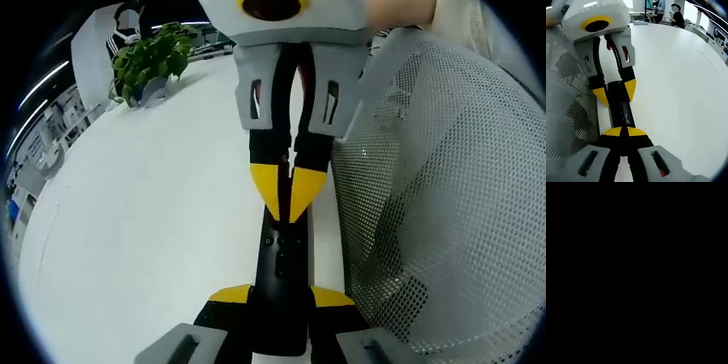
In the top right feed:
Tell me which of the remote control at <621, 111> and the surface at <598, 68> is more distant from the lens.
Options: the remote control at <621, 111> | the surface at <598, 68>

the remote control at <621, 111>

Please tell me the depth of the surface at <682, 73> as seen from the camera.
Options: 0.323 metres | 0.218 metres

0.218 metres

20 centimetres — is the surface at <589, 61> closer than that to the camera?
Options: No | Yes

Yes

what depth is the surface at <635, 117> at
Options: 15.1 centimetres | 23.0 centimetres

15.1 centimetres

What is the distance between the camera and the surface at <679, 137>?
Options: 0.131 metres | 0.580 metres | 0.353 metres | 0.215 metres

0.131 metres

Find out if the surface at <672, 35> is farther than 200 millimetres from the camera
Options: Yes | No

Yes

